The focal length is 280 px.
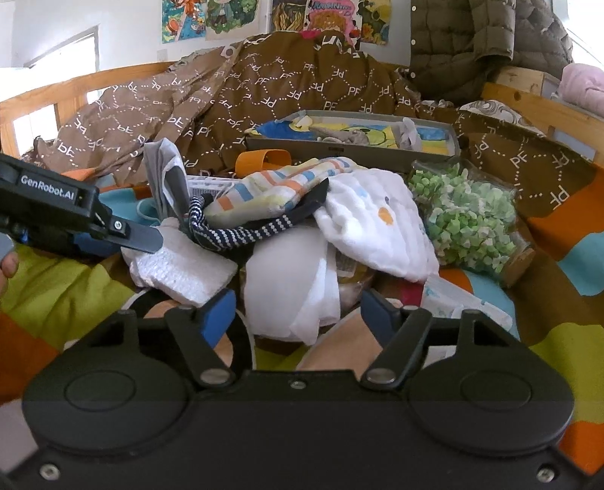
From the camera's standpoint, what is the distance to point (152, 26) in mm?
897

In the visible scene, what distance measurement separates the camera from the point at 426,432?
3.6cm

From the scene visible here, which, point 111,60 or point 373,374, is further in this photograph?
point 111,60

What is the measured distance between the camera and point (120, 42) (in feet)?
2.99

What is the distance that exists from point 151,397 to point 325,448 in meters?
0.04

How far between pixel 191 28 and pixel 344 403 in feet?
4.55

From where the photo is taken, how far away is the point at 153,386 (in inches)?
1.83

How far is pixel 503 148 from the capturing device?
1.054 feet

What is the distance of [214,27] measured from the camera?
939mm

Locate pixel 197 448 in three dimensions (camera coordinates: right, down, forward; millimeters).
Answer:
(-17, 35, 33)

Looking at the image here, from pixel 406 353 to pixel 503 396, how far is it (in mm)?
29

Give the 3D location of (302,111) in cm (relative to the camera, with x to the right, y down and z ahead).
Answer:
(0.3, -27.7, 59.6)

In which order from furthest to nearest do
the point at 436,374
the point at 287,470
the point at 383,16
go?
the point at 383,16
the point at 436,374
the point at 287,470

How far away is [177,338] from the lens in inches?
2.80

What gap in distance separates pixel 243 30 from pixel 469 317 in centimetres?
129.8

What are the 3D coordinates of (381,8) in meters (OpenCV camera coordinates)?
(0.351, -0.990, 0.900)

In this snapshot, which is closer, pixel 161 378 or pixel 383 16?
pixel 161 378

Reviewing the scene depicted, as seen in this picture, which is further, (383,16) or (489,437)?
(383,16)

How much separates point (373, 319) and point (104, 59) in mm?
1605

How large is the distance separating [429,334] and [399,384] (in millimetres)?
36

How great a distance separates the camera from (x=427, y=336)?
8.0 cm

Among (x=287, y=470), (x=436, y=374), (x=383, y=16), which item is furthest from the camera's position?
(x=383, y=16)

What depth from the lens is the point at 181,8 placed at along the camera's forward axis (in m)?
0.87
